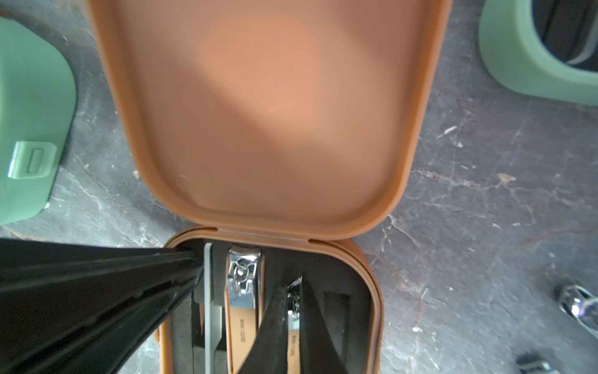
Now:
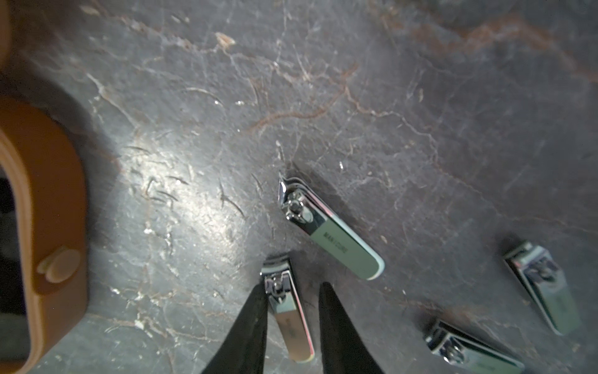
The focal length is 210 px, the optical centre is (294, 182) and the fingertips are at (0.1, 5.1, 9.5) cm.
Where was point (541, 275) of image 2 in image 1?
out of view
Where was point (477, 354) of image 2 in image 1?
out of view
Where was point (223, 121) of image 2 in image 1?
[499, 239]
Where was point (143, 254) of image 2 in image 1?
[409, 348]
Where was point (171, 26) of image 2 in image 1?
[459, 172]
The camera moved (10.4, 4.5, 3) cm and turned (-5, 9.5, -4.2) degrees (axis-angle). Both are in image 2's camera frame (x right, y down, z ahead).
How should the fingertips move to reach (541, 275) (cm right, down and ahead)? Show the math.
Same point in image 1: out of view, so can't triangulate
Depth by eye ~ 8.4 cm
Right of the camera ~ 9.9 cm
Down from the camera ~ 3.5 cm
Offset = (right, down, depth) - fingertips = (9.9, 3.5, 8.4) - (0.1, 5.1, 9.5) = (9.8, -1.6, -1.1) cm
Would closing now pinch that exact spot? no
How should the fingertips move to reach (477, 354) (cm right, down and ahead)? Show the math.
Same point in image 1: out of view, so can't triangulate
Depth by eye ~ 9.5 cm
Right of the camera ~ 8.3 cm
Down from the camera ~ 7.3 cm
Offset = (right, down, depth) - fingertips = (8.3, 7.3, 9.5) - (0.1, 5.1, 9.5) = (8.2, 2.2, 0.0) cm
Would closing now pinch that exact spot? no
